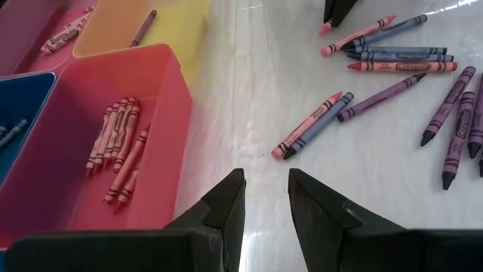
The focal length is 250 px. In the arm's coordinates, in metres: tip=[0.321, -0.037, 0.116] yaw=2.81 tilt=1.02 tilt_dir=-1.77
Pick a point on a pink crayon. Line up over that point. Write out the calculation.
Pink crayon: pixel (327, 51)
Where the gripper would land: (284, 243)
Gap right in the picture: about 0.068 m
Gap up in the picture: about 0.189 m
Picture right, in the arm's axes = (cos(yaw), sin(yaw)) = (cos(2.81), sin(2.81)) = (-0.946, 0.326)
Picture up, in the arm's axes = (-sin(yaw), cos(yaw)) = (-0.326, -0.946)
Move = gap right * picture right + gap up * picture up = 0.068 * (-0.946, 0.326) + 0.189 * (-0.326, -0.946) = (-0.126, -0.157) m
New position = tip + move = (0.321, -0.037) + (-0.126, -0.157) = (0.195, -0.194) m
Length of the move = sqrt((-0.126)^2 + (-0.157)^2) = 0.201 m
Lined up before the move (within 0.02 m)? 0.201 >= 0.02, so no
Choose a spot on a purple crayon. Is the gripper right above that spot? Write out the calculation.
Purple crayon: pixel (462, 124)
Where the gripper would land: (284, 243)
Gap right in the picture: about 0.152 m
Gap up in the picture: about 0.078 m
Picture right, in the arm's axes = (cos(yaw), sin(yaw)) = (cos(2.81), sin(2.81)) = (-0.946, 0.326)
Picture up, in the arm's axes = (-sin(yaw), cos(yaw)) = (-0.326, -0.946)
Move = gap right * picture right + gap up * picture up = 0.152 * (-0.946, 0.326) + 0.078 * (-0.326, -0.946) = (-0.169, -0.024) m
New position = tip + move = (0.321, -0.037) + (-0.169, -0.024) = (0.152, -0.061) m
Length of the move = sqrt((-0.169)^2 + (-0.024)^2) = 0.171 m
Lined up (within 0.02 m)? 0.171 >= 0.02, so no
